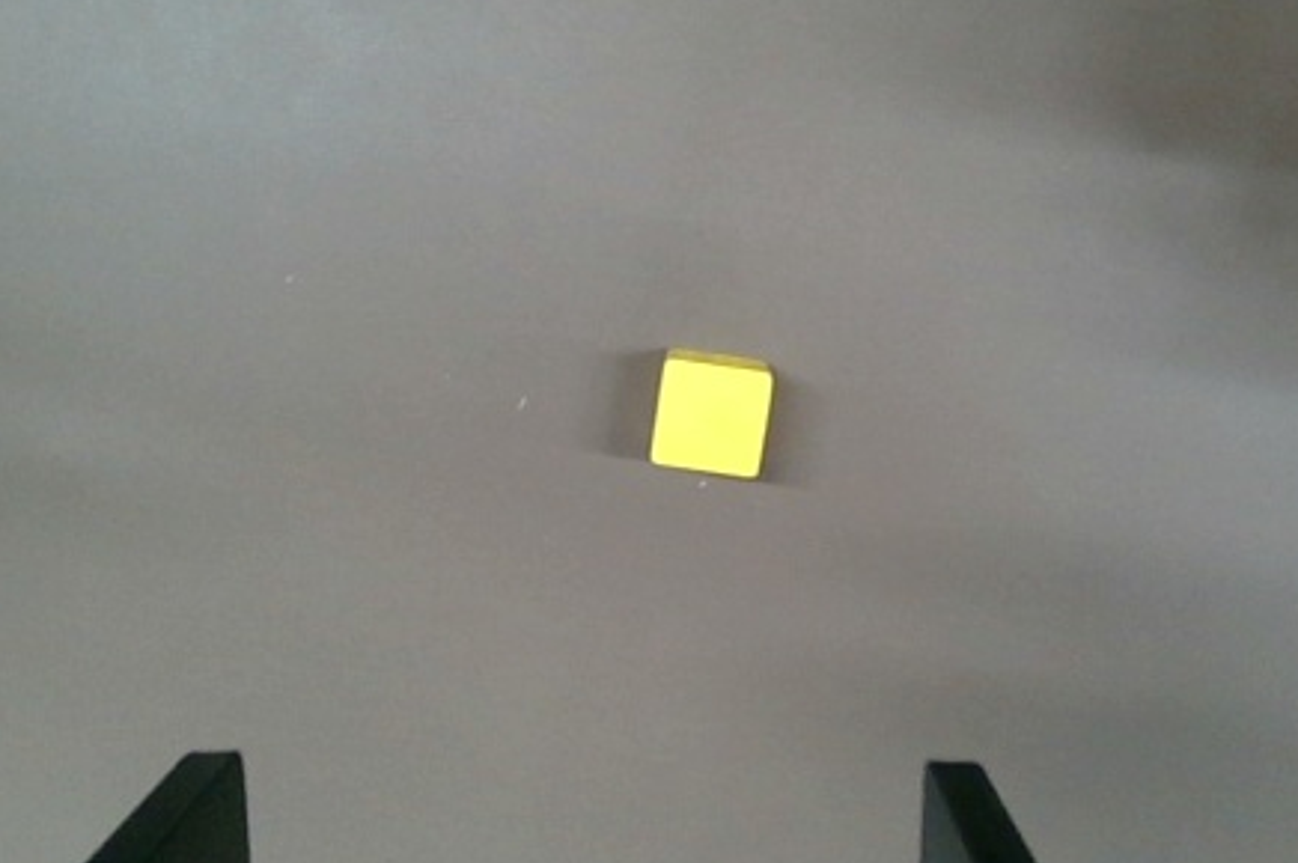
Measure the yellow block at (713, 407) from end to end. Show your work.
Actual size: about 5.4 cm
Endpoints: (704, 473), (721, 355)
Size in the image = sqrt((721 - 704)^2 + (473 - 355)^2) = 119 px
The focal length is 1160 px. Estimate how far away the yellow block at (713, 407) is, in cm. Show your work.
Distance from the camera = focal length * actual size / size in the image = 1160 * 5.4 / 119 = 52.6 cm
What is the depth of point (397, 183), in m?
0.555
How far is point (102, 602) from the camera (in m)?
0.587
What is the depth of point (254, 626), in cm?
58.6
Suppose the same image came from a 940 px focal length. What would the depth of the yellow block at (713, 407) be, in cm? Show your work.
Distance from the camera = focal length * actual size / size in the image = 940 * 5.4 / 119 = 42.7 cm
